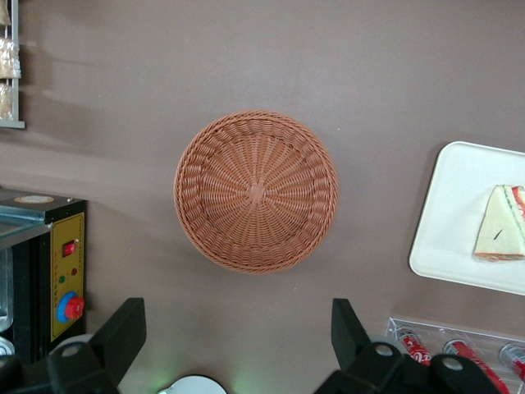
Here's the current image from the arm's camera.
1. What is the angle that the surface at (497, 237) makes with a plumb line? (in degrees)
around 5 deg
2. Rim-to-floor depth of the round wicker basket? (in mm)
around 47 mm
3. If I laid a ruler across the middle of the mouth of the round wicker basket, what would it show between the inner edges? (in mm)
around 275 mm
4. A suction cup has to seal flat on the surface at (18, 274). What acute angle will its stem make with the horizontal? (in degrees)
around 87 deg
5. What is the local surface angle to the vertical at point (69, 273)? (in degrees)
around 2 deg
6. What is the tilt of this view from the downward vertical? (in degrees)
around 11 deg
